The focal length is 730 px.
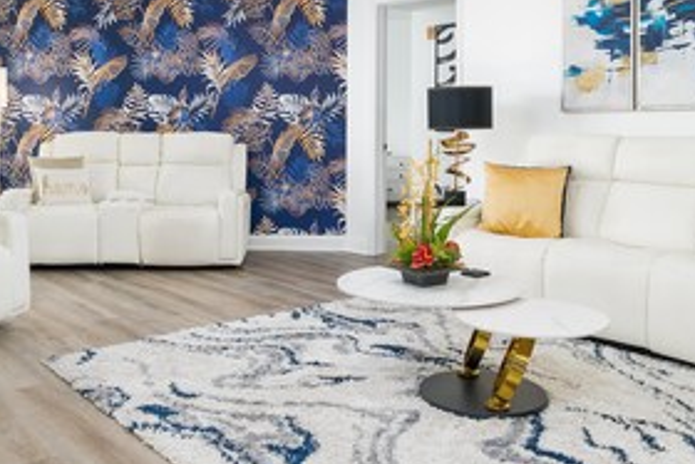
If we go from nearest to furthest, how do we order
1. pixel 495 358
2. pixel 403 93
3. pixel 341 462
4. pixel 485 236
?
pixel 341 462, pixel 495 358, pixel 485 236, pixel 403 93

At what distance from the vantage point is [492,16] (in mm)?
5115

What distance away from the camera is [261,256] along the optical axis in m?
6.09

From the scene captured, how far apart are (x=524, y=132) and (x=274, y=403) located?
2.96 m

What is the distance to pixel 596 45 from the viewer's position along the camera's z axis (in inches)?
179

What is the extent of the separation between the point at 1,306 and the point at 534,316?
2.59m

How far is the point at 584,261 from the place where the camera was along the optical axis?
3703 millimetres

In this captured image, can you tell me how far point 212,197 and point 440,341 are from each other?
2738 mm

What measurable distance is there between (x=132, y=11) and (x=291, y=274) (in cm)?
282

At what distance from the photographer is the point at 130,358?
3373 mm

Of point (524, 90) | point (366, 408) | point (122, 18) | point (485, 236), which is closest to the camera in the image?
point (366, 408)

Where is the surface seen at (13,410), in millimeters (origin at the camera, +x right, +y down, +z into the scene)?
(-1261, 658, 2795)

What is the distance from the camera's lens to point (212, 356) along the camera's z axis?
343cm

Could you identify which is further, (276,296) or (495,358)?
(276,296)

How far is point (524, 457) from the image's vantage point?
2.49 metres

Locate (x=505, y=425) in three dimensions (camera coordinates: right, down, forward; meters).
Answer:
(0.55, 0.67, 2.73)

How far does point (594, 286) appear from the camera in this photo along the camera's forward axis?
144 inches

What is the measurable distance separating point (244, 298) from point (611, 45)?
2762mm

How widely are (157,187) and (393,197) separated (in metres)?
3.44

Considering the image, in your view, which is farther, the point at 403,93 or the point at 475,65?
the point at 403,93

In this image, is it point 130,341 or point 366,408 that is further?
point 130,341

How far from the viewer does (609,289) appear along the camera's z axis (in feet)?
11.8

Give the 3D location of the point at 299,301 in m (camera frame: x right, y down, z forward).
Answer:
(-0.30, 0.40, 4.54)
